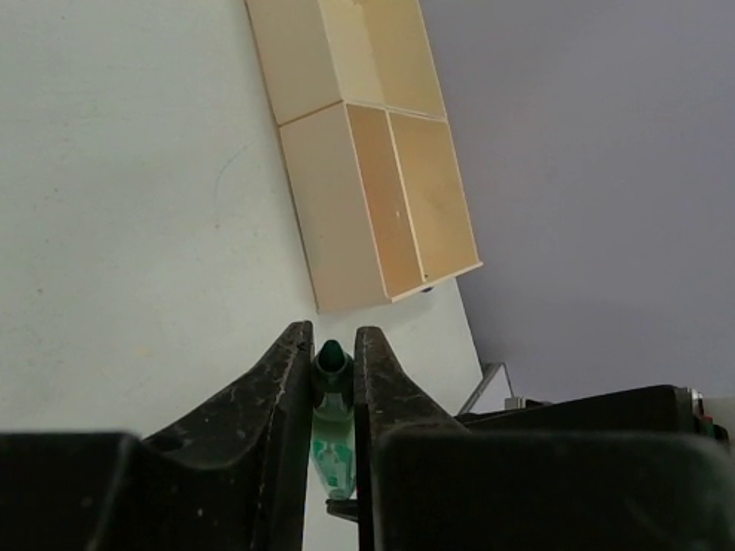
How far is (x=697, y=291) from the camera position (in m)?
0.708

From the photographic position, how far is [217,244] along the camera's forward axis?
42.0 cm

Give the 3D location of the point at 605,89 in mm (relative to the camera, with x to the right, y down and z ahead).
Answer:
(282, -220, 692)

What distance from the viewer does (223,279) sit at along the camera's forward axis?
1.371 ft

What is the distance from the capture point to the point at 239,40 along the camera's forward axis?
0.479 m

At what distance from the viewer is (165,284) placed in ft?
1.226

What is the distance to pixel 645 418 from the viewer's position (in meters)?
0.193

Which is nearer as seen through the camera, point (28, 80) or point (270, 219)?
point (28, 80)

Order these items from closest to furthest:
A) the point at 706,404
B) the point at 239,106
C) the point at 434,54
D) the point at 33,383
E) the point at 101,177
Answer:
the point at 706,404 → the point at 33,383 → the point at 101,177 → the point at 239,106 → the point at 434,54

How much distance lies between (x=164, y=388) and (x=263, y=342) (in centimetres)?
9.8

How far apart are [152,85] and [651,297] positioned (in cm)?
62.7

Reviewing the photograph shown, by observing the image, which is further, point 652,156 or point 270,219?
point 652,156

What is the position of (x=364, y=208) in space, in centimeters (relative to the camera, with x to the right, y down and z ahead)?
(-0.3, -5.4, 46.8)

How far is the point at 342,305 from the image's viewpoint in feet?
1.626

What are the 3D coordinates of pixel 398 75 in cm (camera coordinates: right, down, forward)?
(3.6, -23.0, 66.9)

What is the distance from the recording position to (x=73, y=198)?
1.076 feet

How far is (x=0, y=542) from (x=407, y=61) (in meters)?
0.686

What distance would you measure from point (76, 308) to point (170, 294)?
0.217 feet

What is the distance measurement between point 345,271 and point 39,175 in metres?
0.243

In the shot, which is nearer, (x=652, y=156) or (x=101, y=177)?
(x=101, y=177)

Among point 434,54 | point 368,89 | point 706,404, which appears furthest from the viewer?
point 434,54

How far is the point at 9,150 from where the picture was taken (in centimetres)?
30.1

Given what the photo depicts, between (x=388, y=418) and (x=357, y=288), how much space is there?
398 mm
